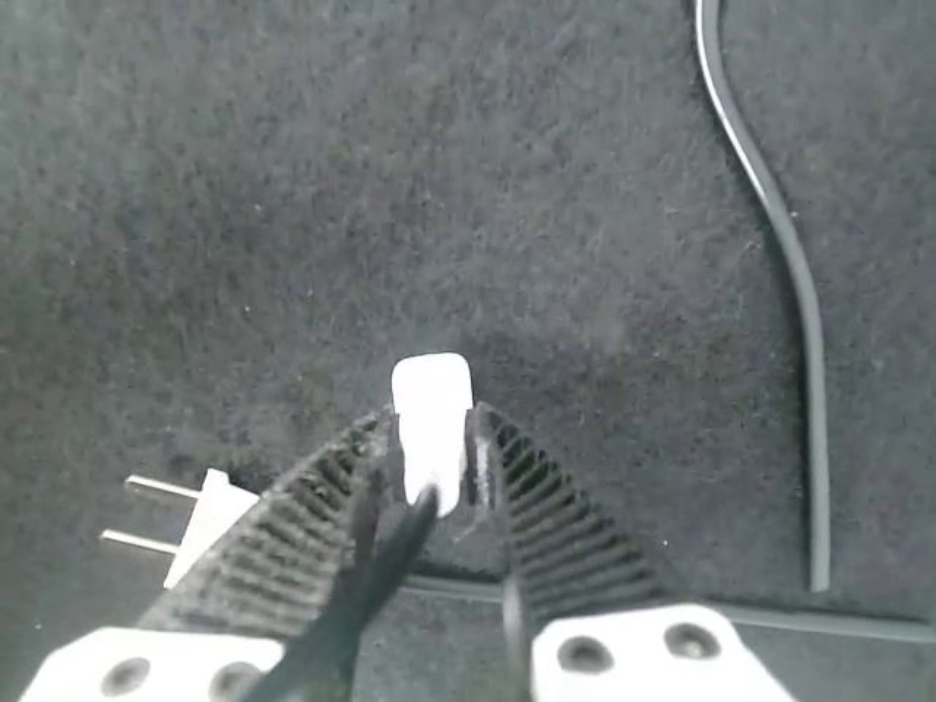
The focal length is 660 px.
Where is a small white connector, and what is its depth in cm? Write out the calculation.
Location: (433, 398)
Opposite edges: (428, 354), (445, 514)
Size in the image = sqrt((445 - 428)^2 + (514 - 354)^2) = 161 px
Actual size ≈ 3.1 cm
Depth = focal length * actual size / size in the image = 660 * 3.1 / 161 = 12.7 cm
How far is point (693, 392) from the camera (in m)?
0.139
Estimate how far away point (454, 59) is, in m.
0.123
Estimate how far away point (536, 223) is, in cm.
13.1
